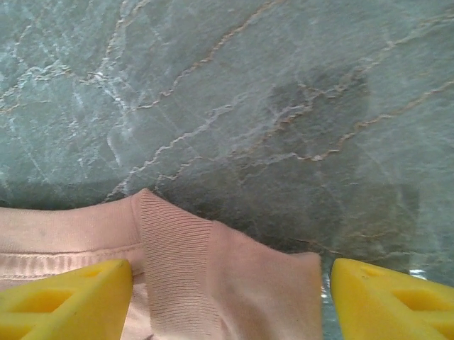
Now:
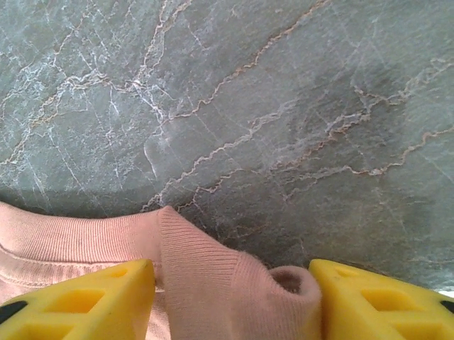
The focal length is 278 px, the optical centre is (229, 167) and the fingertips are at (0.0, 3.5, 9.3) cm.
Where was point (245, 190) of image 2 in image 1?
[203, 176]
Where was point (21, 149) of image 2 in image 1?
out of view
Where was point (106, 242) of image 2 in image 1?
[70, 232]
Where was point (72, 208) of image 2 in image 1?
[36, 199]
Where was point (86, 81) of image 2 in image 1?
[48, 72]
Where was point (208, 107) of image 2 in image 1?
[168, 99]
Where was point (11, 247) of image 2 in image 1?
out of view
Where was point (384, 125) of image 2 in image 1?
[324, 115]
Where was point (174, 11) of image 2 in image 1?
[135, 7]
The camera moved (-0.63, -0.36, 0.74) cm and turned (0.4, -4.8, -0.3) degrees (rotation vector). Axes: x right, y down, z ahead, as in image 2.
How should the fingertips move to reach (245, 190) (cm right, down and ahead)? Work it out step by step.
Match in image 1: (203, 176)
Lens distortion: small
With the camera's turn undone = (203, 176) rotated by (-0.4, 4.8, 0.3) degrees = (226, 178)
Disparity in x = 226 − 245 = -19 px
Pixels from centre = 226 − 229 = -3 px
Depth = (focal length × move right − pixels from centre × move ahead) ÷ disparity = (278 × (-0.63) − (-3) × 0.74) ÷ (-19) = (-175.14 − (-2.22)) ÷ (-19) = -172.92 ÷ (-19) = 9.1 cm
Right of the camera = (x − centre x) × depth ÷ focal length = (245 − 229) × 9.1 ÷ 278 = 0.5 cm
Down from the camera = (y − centre y) × depth ÷ focal length = (190 − 167) × 9.1 ÷ 278 = 0.8 cm
Offset = (right, down, depth) − fingertips = (0.5, 0.8, 9.1) − (0.0, 3.5, 9.3) = (0.5, -2.7, -0.2) cm
Between the fingers? no
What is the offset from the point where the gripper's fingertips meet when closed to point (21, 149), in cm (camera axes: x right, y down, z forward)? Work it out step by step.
Match in image 1: out of view, so can't triangulate
Estimated depth ≈ 13.3 cm
Right of the camera ≈ -10.1 cm
Down from the camera ≈ -0.9 cm
Offset = (right, down, depth) − fingertips = (-10.1, -0.9, 13.3) − (0.0, 3.5, 9.3) = (-10.1, -4.4, 4.0) cm
Between the fingers? no
